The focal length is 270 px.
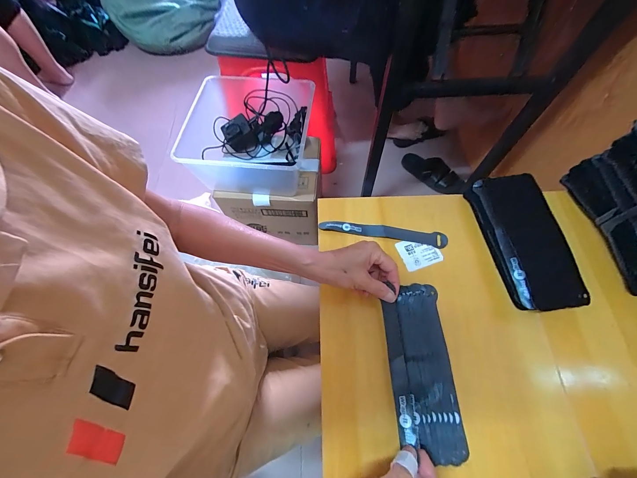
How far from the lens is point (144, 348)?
0.200 m

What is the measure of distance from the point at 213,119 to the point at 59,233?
708 mm

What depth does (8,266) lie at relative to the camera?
125 mm

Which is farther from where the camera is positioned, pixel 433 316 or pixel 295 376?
pixel 295 376

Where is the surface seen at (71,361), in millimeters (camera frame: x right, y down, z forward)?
(-142, 70, 154)

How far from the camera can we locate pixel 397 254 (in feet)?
1.346

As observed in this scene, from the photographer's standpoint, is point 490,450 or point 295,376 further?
point 295,376

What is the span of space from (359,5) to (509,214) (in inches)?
25.82

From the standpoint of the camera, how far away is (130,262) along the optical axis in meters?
0.205

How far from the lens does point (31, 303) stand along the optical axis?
14.2 centimetres

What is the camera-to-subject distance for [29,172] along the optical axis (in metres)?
0.165

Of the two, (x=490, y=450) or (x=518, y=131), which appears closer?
(x=490, y=450)

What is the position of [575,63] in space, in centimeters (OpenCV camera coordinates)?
(52.9, -36.1, 55.2)

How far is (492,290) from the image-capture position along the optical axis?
385 mm

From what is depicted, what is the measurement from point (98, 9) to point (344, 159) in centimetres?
164.3

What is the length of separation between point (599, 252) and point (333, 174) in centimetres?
90.8

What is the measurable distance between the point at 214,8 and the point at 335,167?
46.37 inches

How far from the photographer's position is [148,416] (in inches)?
7.77

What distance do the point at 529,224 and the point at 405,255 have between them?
0.181 meters

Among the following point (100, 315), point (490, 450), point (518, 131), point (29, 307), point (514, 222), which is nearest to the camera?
point (29, 307)

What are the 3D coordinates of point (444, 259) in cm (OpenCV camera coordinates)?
(18.9, 3.2, 40.4)

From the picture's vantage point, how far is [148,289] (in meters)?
0.211

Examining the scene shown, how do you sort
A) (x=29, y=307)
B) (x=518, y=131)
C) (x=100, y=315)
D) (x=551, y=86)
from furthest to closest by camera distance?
1. (x=518, y=131)
2. (x=551, y=86)
3. (x=100, y=315)
4. (x=29, y=307)
